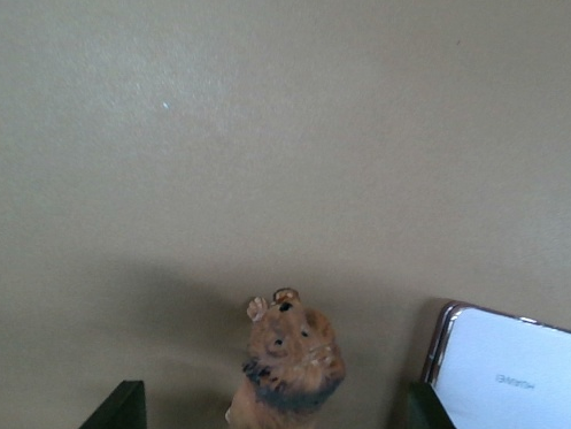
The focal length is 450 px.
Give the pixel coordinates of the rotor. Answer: Can't see any rotor
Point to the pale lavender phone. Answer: (509, 385)
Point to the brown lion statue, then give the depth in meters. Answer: (285, 385), 0.138 m
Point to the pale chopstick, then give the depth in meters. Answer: No pale chopstick in this image
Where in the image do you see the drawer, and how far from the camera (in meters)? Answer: No drawer in view
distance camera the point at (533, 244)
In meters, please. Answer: 0.210 m
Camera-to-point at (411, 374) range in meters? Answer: 0.207 m
